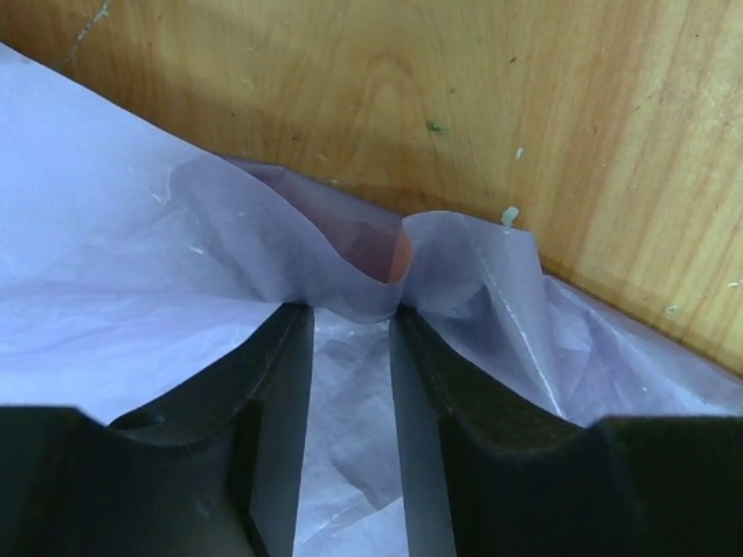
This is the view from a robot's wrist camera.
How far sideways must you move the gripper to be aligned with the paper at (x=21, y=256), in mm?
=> left: 69 mm
